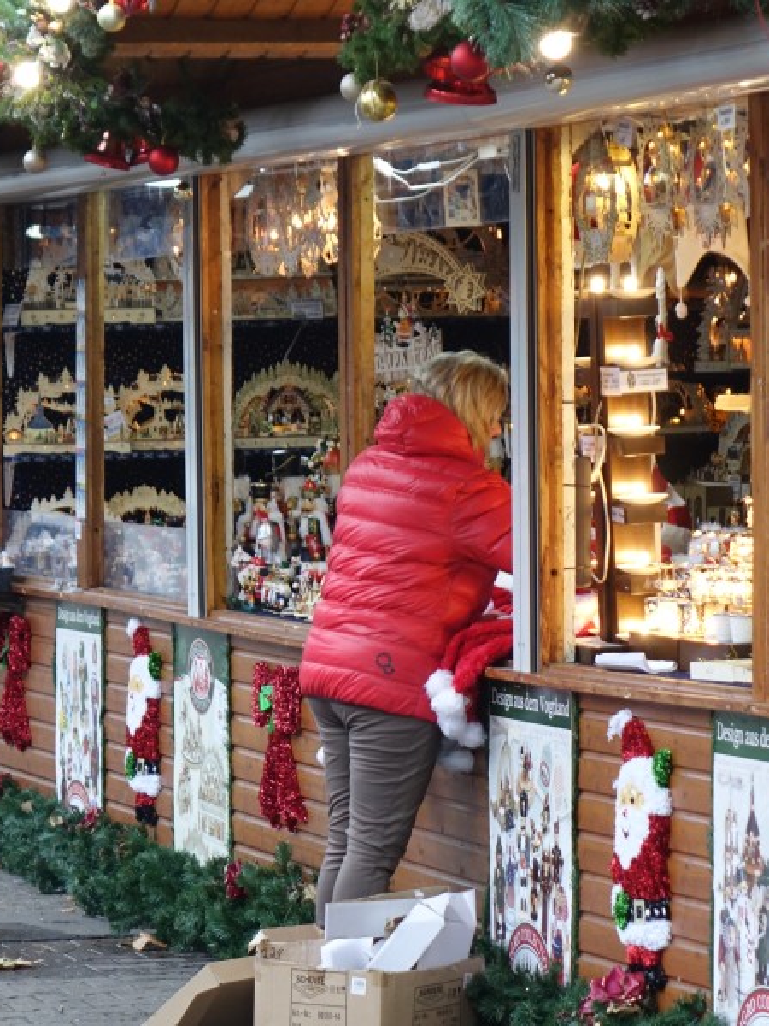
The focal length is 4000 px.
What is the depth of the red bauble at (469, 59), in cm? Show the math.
Opposite edges: (466, 41), (466, 82)
Actual size ≈ 9.8 cm
Size in pixels = 82 - 41 = 41 px
Depth = focal length × actual size / size in pixels = 4000 × 9.8 / 41 = 956.1 cm
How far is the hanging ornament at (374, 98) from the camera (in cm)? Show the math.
Opposite edges: (376, 79), (376, 122)
Actual size ≈ 10.9 cm
Size in pixels = 122 - 79 = 43 px
Depth = focal length × actual size / size in pixels = 4000 × 10.9 / 43 = 1014.0 cm
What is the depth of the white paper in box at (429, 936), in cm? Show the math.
Opposite edges: (371, 956), (472, 945)
Actual size ≈ 29.0 cm
Size in pixels = √((472 - 371)² + (956 - 945)²) = 102 px
Depth = focal length × actual size / size in pixels = 4000 × 29.0 / 102 = 1137.3 cm
